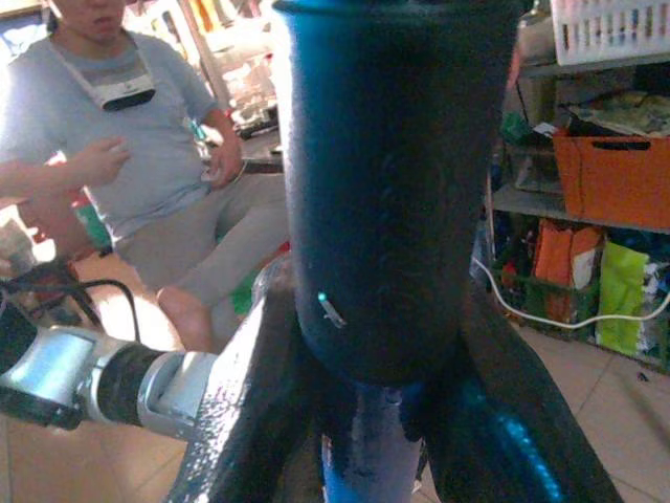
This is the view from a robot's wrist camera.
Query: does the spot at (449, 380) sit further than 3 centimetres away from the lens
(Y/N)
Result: Y.
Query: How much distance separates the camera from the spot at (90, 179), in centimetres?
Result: 88.7 centimetres.
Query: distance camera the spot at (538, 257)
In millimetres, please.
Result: 1128 millimetres.
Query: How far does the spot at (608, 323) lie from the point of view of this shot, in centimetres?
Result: 109.8 centimetres.
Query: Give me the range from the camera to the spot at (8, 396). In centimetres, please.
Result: 29.3 centimetres.
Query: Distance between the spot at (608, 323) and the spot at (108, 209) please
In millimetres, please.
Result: 1346 millimetres.
